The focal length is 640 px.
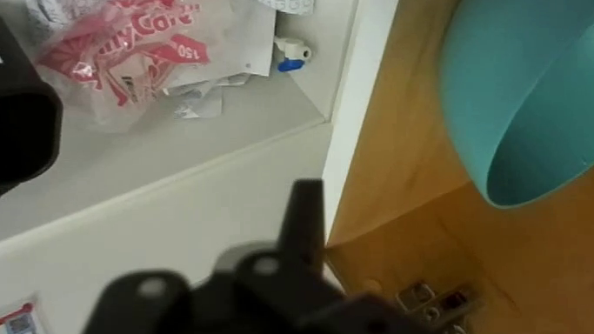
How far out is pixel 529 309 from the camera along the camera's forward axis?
0.382m

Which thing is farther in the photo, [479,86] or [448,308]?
[448,308]

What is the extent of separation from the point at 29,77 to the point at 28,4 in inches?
5.40

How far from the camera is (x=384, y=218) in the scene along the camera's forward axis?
404mm

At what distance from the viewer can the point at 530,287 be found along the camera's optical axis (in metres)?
0.392

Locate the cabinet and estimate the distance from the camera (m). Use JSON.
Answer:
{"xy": [403, 148], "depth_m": 0.350}

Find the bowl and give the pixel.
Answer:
(586, 36)

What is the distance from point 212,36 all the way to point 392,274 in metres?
0.453

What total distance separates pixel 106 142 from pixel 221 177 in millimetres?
154

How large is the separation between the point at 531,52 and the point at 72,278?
2.193ft

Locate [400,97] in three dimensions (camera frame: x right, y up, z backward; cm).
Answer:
(5.1, 3.4, -30.8)

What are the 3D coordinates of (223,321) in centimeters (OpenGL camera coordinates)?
(-1.2, -2.7, -11.5)

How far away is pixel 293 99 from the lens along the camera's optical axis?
0.996 metres

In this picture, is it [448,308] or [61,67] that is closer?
[448,308]

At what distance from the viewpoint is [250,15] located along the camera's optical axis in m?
0.878

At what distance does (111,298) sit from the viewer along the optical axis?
11.0 centimetres

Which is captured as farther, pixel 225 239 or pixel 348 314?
pixel 225 239

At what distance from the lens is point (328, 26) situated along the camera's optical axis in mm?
886

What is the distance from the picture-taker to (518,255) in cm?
40.7
